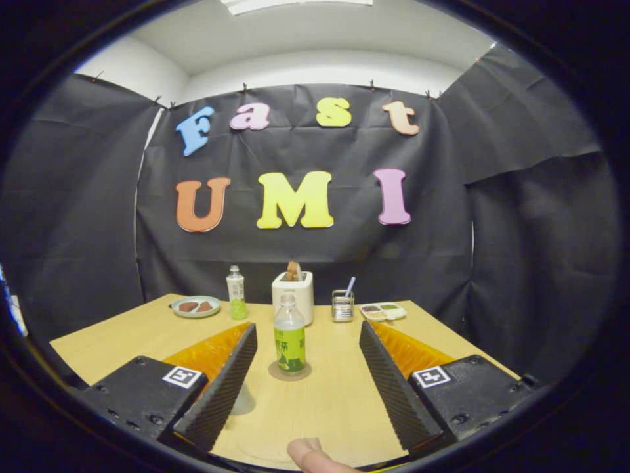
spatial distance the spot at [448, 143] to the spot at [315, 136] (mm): 769
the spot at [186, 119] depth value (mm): 969
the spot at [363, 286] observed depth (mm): 914
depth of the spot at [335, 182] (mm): 958
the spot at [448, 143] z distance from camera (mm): 919
